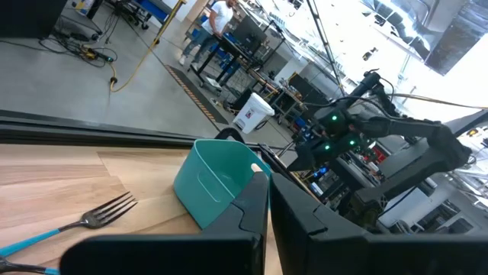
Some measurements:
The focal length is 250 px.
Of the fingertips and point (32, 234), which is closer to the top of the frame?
The fingertips.

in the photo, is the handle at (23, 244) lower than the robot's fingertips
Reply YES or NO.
YES.

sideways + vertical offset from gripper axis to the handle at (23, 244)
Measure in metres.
Left: 0.185 metres and down: 0.087 metres.

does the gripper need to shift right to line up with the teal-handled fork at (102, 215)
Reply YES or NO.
NO.

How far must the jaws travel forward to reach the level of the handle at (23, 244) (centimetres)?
5.5 centimetres.

